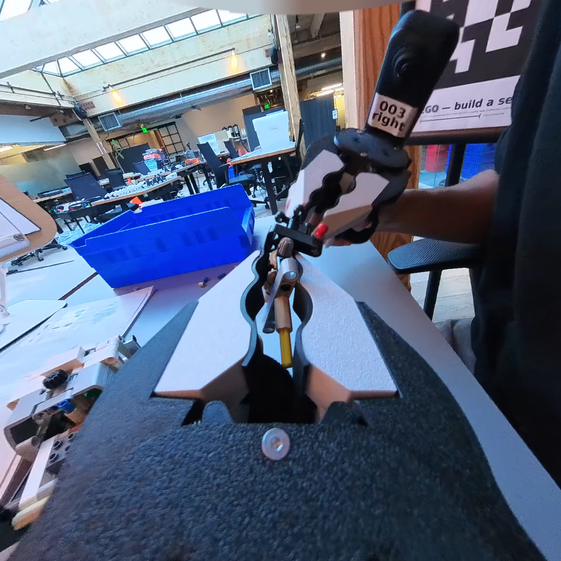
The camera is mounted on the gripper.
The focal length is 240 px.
Find the distance between point (490,220) and the camera. Answer in inches. No need to be exact. 12
How far from the camera would you say point (41,474) is? Answer in inches. No need to be exact. 5
What's the camera depth reading for point (127,266)? Answer in inches. No need to be exact. 17
